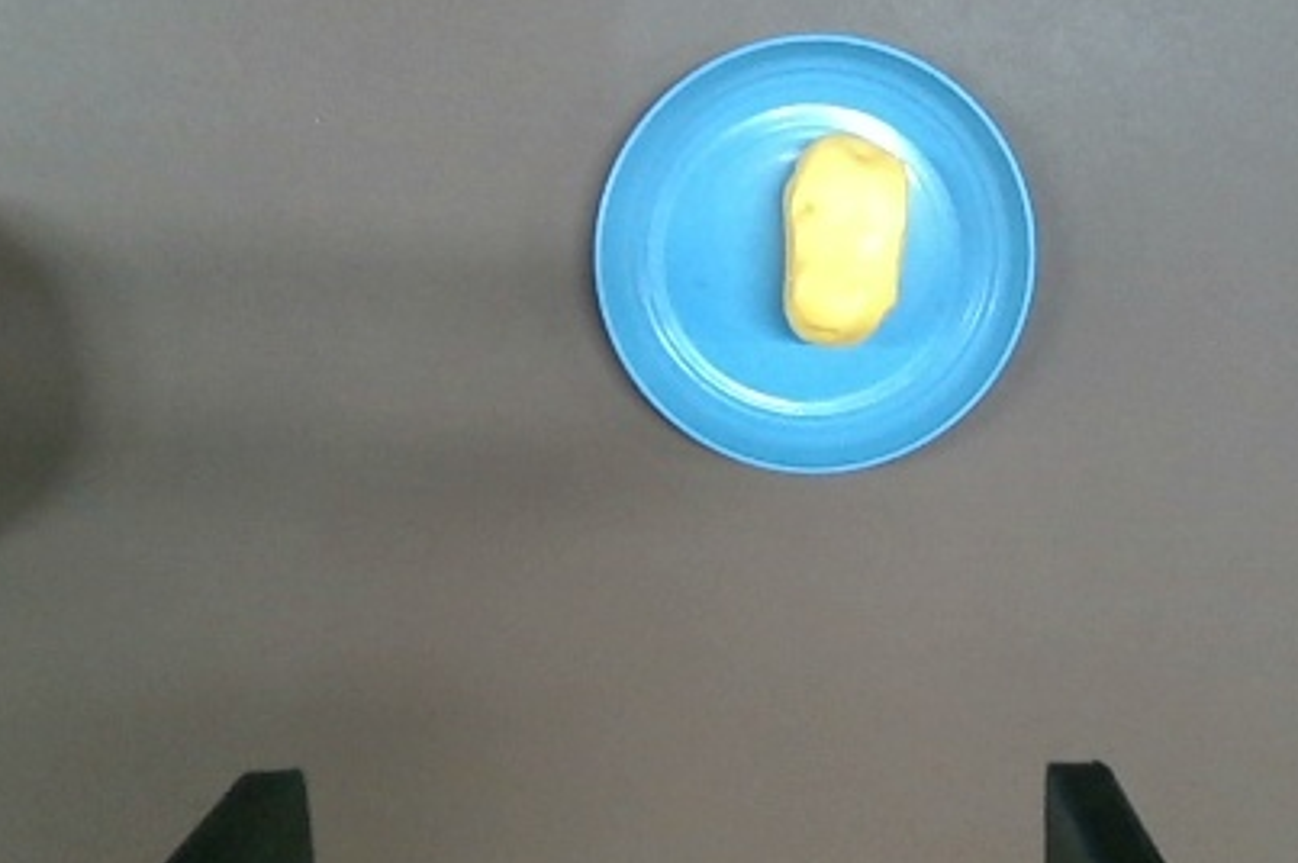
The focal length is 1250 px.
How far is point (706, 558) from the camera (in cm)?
60.4
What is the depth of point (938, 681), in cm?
61.3
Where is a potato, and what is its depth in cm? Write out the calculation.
Pixel: (839, 239)
Endpoints: (847, 133), (847, 346)
Span in pixels = 346 - 133 = 213 px
Actual span ~ 9.3 cm
Distance = focal length * actual span / span in pixels = 1250 * 9.3 / 213 = 54.6 cm
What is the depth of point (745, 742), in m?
0.62
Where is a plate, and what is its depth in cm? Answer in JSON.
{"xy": [690, 268], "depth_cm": 57.8}
